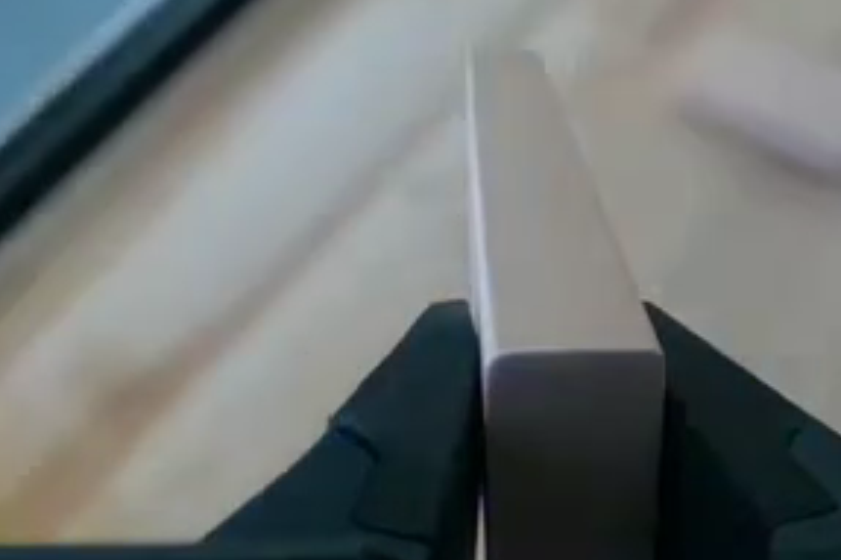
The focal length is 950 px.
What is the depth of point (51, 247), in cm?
31.9
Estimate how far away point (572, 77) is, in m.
0.32
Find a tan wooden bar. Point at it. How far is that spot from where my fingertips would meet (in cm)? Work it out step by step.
Where the fingertips would meet: pixel (546, 354), depth: about 11.0 cm
Tan wooden bar: pixel (555, 238), depth: about 9.9 cm
Forward = object depth - fingertip depth = 9.9 - 11.0 = -1.1 cm
Right of the fingertips: about 0.0 cm
Down from the fingertips: about -1.4 cm
Distance = sqrt(forward^2 + right^2 + down^2) = sqrt((-1.1)^2 + 0.0^2 + (-1.4)^2) = 1.8 cm
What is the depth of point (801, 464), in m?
0.07
